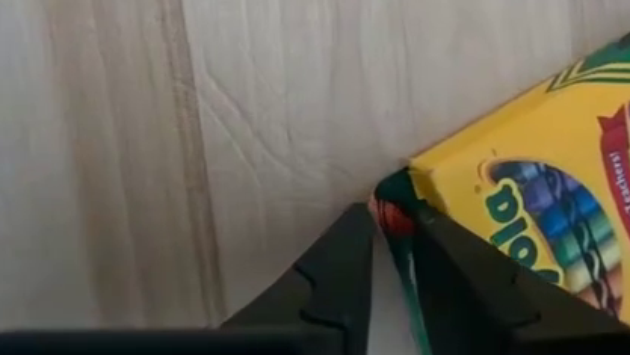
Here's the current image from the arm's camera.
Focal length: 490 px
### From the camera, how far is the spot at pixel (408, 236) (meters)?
0.097 m

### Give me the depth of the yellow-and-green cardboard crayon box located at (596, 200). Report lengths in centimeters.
10.4 cm

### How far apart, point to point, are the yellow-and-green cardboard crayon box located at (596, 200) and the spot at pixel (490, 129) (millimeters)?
30 mm

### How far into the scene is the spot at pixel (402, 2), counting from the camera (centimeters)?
10.0 cm

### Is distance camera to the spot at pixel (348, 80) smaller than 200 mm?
yep

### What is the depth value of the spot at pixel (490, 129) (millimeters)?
100 mm

